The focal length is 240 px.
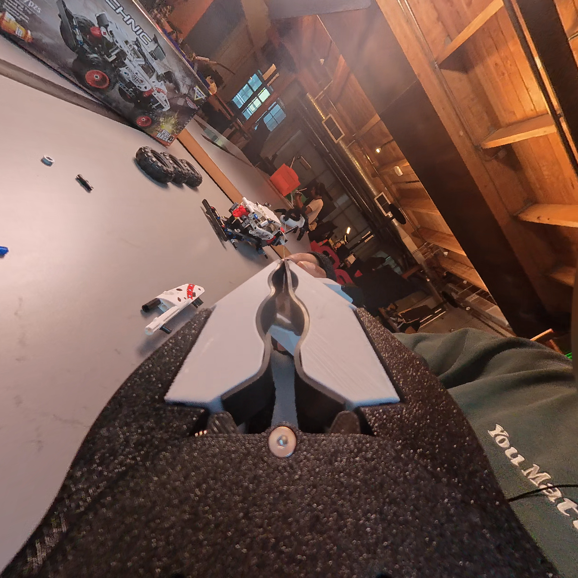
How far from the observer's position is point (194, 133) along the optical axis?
26.59 inches

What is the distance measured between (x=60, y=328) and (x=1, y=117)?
0.216 meters

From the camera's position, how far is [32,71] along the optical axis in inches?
11.56

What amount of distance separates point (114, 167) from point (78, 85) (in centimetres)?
18.6

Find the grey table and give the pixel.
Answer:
(78,250)

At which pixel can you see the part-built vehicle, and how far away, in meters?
(250, 225), 0.500 meters

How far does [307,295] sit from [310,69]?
21.277ft

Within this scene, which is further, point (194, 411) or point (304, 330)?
point (304, 330)

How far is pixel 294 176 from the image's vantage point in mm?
3095

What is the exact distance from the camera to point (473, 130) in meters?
3.315

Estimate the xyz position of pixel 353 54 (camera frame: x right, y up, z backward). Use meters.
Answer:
(0.967, 3.505, -3.631)

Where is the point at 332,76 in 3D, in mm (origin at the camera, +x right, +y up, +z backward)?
(852, 4167, -4751)

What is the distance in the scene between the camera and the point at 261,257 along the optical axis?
1.903 feet

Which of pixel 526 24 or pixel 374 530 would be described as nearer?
pixel 374 530

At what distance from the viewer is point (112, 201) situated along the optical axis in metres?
0.263

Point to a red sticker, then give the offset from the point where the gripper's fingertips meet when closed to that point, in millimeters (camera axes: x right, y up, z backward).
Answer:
[191,291], offset (-100, -17, -96)

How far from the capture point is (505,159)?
134.49 inches

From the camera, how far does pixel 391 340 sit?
8.3 centimetres

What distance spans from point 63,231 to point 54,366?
115mm

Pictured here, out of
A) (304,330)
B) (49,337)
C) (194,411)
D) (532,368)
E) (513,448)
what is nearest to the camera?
(194,411)
